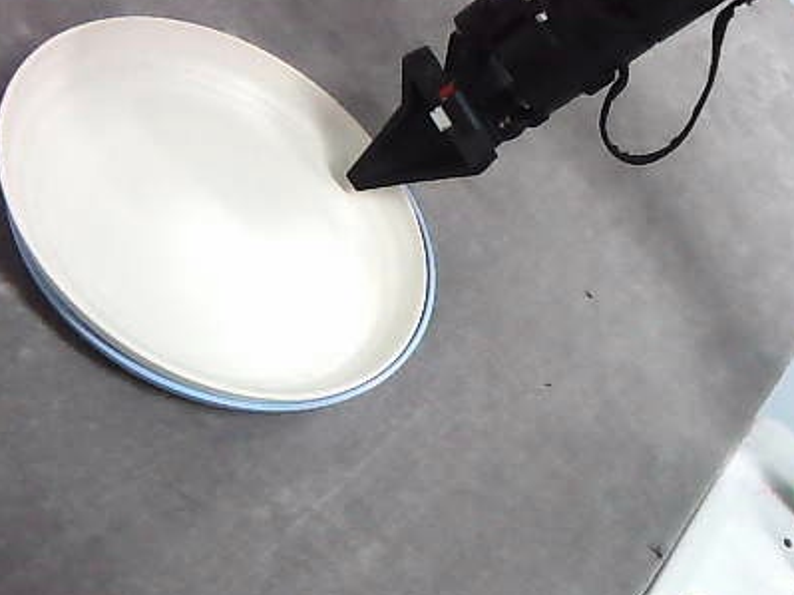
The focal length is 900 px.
<question>If I'm looking through this camera, how far away is the white plate located at (201, 198)?</question>
<answer>Around 17.4 inches</answer>
<question>the white plate located at (201, 198) how wide</question>
<answer>Around 8.3 inches</answer>
